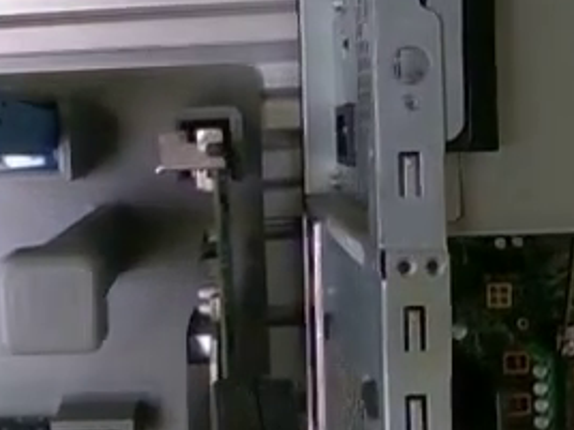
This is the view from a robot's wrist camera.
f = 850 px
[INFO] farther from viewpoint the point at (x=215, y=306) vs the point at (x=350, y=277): point at (x=215, y=306)
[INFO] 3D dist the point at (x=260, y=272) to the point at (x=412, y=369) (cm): 16.8
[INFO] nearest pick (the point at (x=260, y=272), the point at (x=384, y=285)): point at (x=384, y=285)
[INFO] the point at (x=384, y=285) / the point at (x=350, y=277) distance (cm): 4.7
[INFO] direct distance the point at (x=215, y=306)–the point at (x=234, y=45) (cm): 12.7
